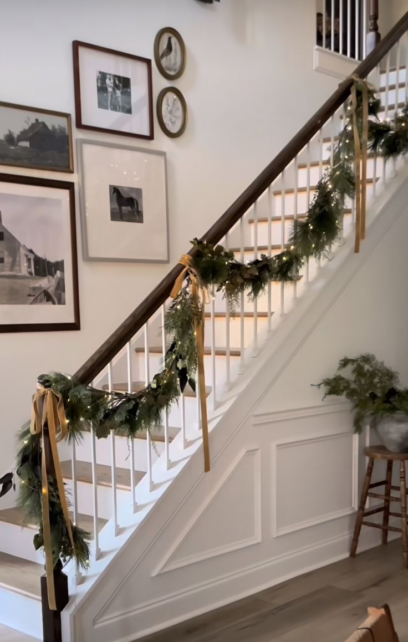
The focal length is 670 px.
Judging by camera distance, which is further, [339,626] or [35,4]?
[35,4]

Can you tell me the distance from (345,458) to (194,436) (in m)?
1.17

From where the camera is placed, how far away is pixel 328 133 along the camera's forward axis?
17.2ft

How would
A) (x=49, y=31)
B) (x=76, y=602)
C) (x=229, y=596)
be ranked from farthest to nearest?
1. (x=49, y=31)
2. (x=229, y=596)
3. (x=76, y=602)

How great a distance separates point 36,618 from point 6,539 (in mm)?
624

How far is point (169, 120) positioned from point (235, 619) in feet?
9.75

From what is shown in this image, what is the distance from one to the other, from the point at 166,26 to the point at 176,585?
334cm

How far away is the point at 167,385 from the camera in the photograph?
2783 mm

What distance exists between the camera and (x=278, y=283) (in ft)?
11.6

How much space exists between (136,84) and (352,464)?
262cm

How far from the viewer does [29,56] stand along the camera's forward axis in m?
3.68

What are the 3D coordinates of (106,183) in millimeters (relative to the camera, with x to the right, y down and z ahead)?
(-582, -815, 4000)

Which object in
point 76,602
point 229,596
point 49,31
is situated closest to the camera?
point 76,602

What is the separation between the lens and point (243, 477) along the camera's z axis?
3.26 meters

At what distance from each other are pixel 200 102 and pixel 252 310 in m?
1.58

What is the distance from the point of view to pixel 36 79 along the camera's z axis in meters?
3.71

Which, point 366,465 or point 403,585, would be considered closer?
point 403,585

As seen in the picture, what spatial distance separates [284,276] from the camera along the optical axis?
3.33 meters

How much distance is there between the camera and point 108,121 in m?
4.01

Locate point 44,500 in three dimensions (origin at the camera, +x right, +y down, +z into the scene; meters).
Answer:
(-0.58, 0.65, 2.44)

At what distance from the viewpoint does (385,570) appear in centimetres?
352

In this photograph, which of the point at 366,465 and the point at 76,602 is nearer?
the point at 76,602

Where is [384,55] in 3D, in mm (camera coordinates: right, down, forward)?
(1065, -1566, 3973)
